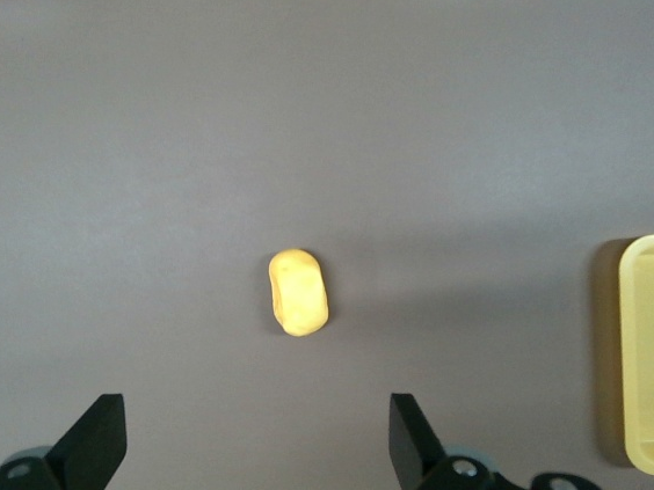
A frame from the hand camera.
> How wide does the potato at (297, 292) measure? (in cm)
~5.3 cm
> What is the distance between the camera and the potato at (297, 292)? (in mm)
~427 mm
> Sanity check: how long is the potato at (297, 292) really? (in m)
~0.087 m
